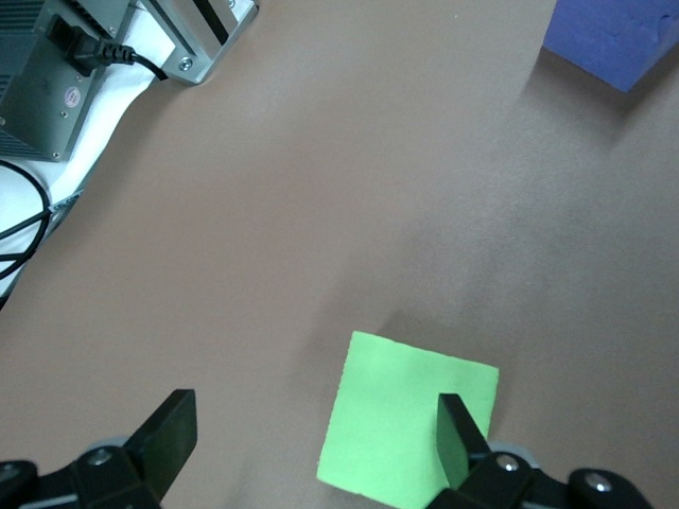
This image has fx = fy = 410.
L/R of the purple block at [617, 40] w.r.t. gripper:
Right
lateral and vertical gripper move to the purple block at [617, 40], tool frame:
Right by 15.8 cm, then up by 17.4 cm
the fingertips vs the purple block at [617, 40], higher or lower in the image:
Lower
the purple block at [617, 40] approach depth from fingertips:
7.0 cm
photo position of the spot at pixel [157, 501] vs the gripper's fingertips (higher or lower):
Lower
